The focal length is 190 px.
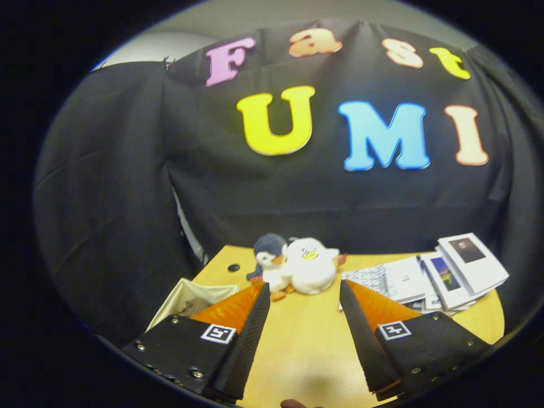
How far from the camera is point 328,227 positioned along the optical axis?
0.74m

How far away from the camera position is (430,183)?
0.53 m

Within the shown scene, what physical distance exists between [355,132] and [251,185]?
0.49 meters

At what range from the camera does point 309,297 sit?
0.48 meters

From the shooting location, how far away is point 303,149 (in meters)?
0.69

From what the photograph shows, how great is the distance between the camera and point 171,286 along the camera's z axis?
870 mm

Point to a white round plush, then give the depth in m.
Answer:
(310, 265), 0.468 m

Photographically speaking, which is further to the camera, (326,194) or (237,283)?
(326,194)

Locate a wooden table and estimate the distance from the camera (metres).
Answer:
(304, 345), 0.320 metres

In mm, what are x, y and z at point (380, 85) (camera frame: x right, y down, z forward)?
(391, -552, 492)

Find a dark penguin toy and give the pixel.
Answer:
[270,260]

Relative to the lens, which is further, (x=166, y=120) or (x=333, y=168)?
(x=166, y=120)

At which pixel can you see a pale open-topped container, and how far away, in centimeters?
[190,300], 43.4 centimeters

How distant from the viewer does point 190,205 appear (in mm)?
965

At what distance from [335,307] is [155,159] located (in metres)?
1.12

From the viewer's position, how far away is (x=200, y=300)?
1.384 ft

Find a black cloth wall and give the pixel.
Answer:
[105, 215]

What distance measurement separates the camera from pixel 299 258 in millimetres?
485

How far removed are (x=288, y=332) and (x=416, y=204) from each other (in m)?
0.70

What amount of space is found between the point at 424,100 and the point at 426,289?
78.8 cm

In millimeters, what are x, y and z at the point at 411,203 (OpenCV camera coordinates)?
(541, -7, 584)
